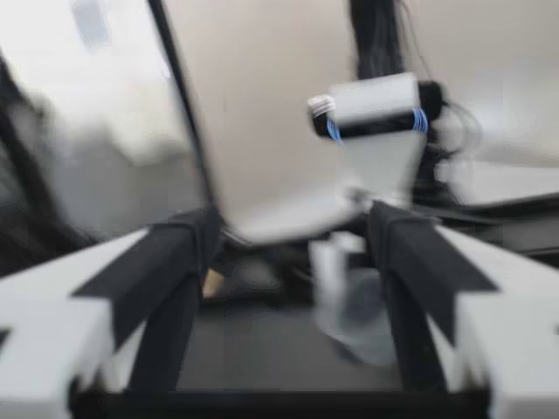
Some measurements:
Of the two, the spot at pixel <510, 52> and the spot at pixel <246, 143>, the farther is the spot at pixel <246, 143>.
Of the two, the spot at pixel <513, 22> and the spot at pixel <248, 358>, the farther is the spot at pixel <513, 22>.
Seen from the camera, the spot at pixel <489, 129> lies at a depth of 882mm.
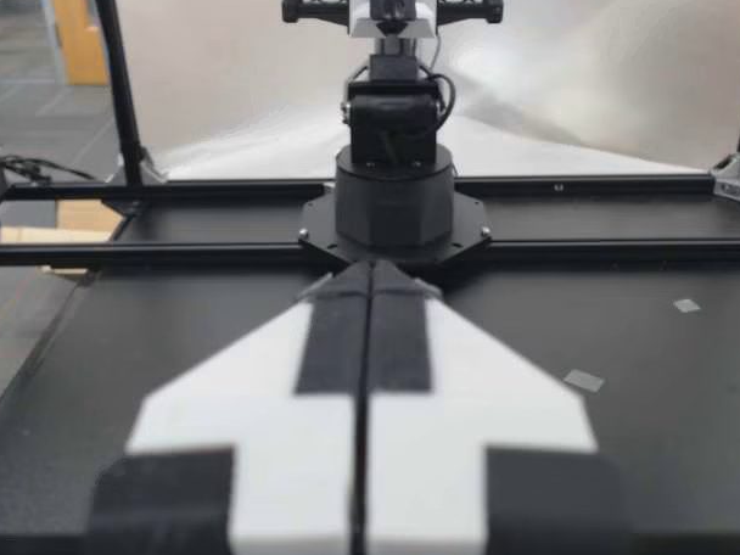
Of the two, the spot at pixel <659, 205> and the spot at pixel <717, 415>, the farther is the spot at pixel <659, 205>.
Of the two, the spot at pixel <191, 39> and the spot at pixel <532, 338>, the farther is the spot at pixel <191, 39>.
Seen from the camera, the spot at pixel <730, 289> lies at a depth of 750mm.
